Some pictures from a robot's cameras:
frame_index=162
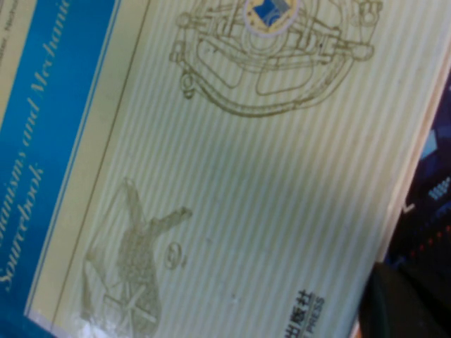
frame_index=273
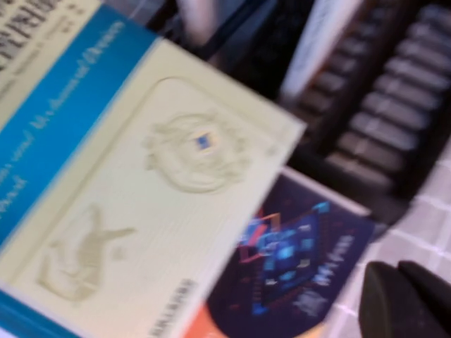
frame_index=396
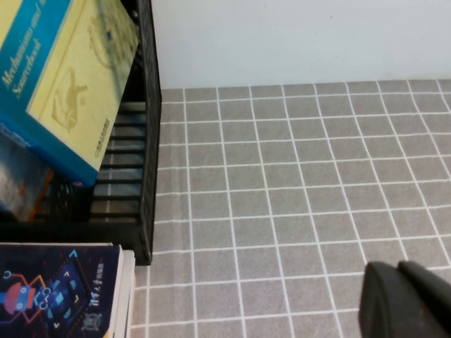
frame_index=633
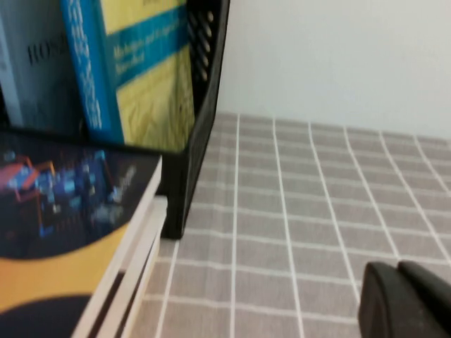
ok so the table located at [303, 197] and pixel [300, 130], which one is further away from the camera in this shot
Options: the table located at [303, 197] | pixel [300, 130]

pixel [300, 130]

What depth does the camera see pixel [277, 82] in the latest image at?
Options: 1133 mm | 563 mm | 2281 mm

563 mm

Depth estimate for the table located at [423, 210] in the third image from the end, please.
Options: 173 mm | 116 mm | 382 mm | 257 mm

382 mm

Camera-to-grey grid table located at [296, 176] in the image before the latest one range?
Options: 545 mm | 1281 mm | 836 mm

545 mm

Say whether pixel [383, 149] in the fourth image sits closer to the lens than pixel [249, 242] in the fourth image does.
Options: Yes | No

No

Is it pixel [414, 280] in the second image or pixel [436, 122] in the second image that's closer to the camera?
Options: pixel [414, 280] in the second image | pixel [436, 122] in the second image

pixel [414, 280] in the second image

